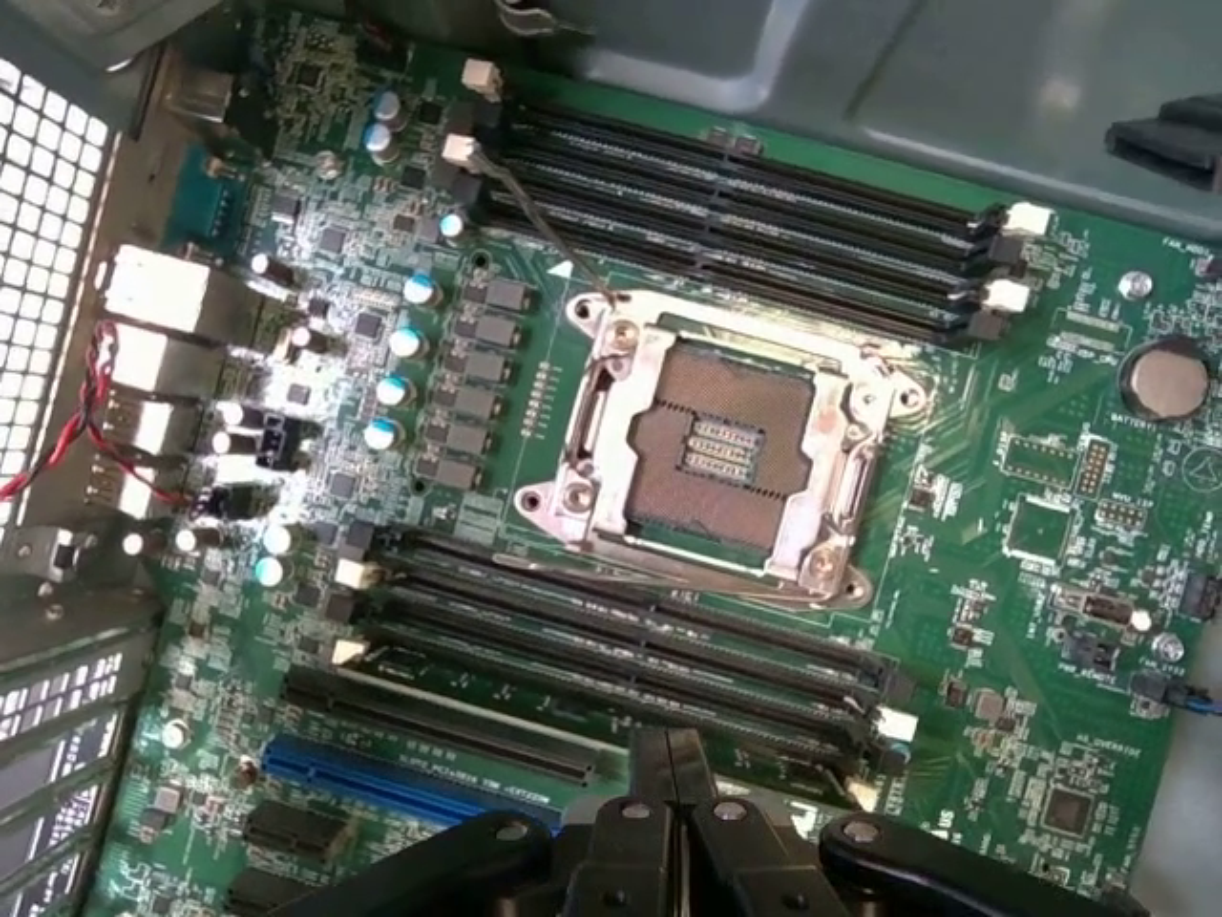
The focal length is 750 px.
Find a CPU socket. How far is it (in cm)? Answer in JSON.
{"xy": [722, 440], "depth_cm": 21.2}
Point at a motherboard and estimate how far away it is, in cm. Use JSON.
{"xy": [596, 411], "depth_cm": 21.1}
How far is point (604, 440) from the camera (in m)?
0.209
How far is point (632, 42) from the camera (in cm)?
19.9
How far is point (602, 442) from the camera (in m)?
0.209
